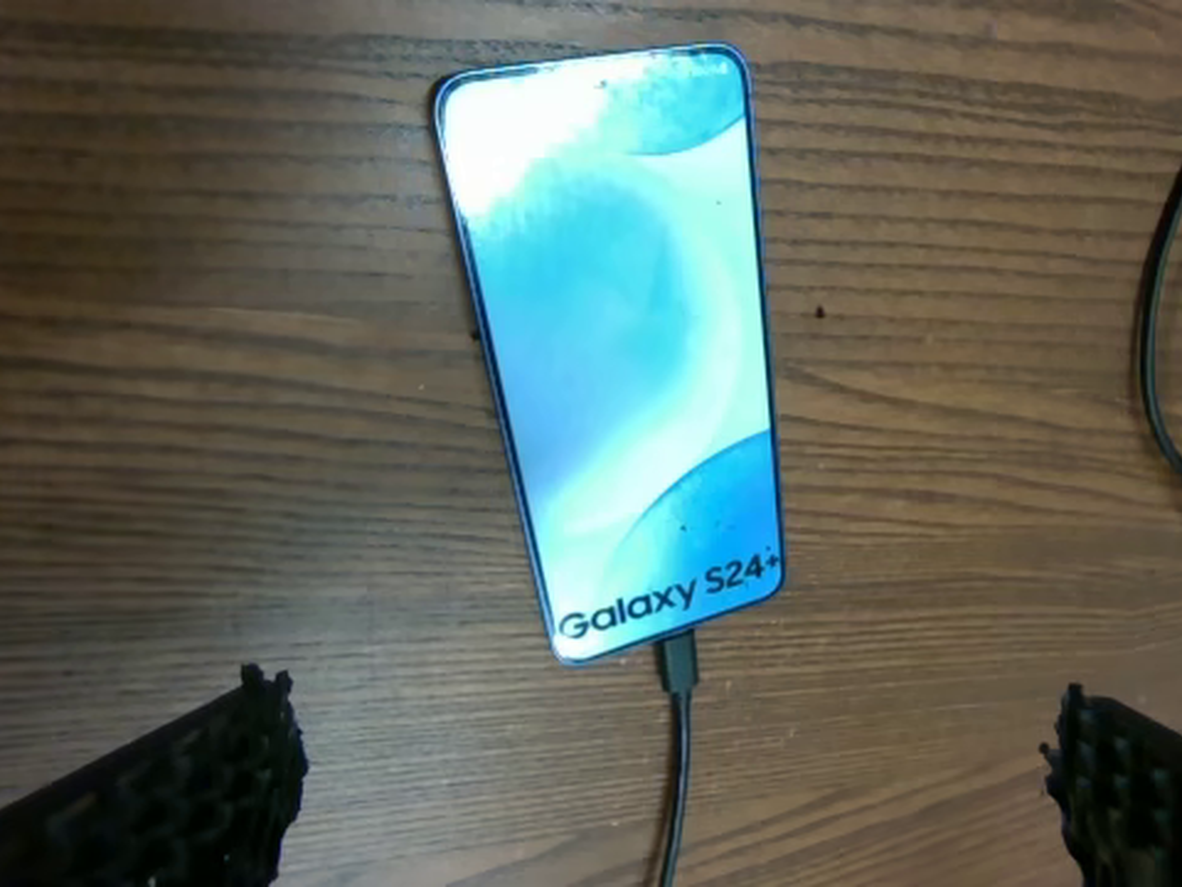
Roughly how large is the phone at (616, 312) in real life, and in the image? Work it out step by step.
True size ≈ 15.7 cm
Edge pixels: (586, 57), (656, 639)
Size in the image = √((656 − 586)² + (639 − 57)²) = 586 px
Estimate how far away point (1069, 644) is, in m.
0.335
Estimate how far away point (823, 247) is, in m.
0.227
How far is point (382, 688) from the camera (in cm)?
22.1
